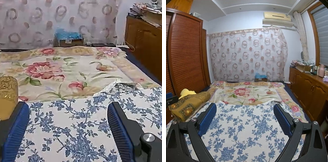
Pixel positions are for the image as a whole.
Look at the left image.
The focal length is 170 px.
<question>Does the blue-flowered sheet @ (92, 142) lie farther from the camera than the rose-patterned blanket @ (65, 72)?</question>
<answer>no</answer>
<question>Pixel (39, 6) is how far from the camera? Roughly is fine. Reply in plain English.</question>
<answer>1851 millimeters, roughly.</answer>
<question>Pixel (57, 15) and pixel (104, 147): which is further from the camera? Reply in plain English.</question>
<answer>Pixel (57, 15) is the farther one.</answer>
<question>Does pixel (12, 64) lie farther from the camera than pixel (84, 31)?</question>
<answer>no</answer>
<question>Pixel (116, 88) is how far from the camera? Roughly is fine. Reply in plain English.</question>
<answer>It's roughly 977 millimeters from the lens.</answer>
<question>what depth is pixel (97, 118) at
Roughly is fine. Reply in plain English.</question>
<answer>Roughly 392 millimeters.</answer>
